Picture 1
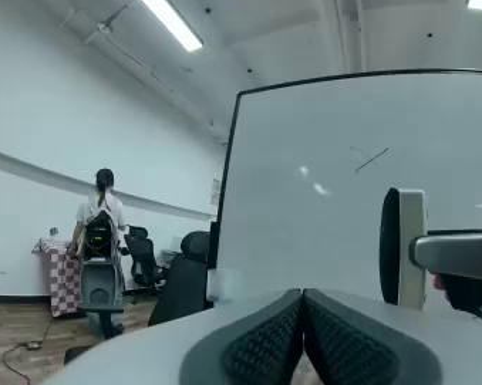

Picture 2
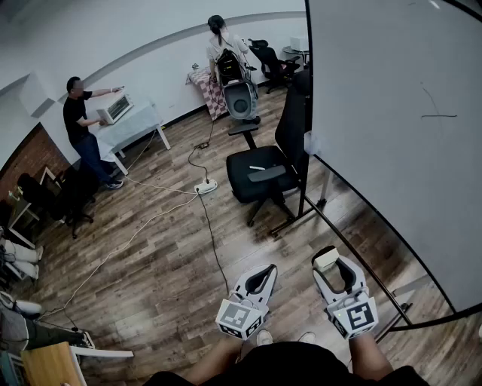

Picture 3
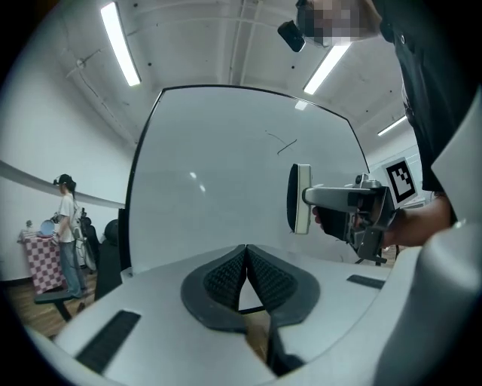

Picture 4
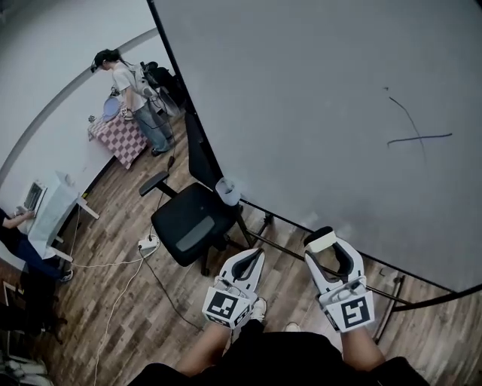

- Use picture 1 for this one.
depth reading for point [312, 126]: 72.3 cm
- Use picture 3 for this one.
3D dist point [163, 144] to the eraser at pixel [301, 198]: 42.1 cm
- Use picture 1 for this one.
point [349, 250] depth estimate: 56.4 cm
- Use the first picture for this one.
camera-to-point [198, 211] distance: 434.6 cm
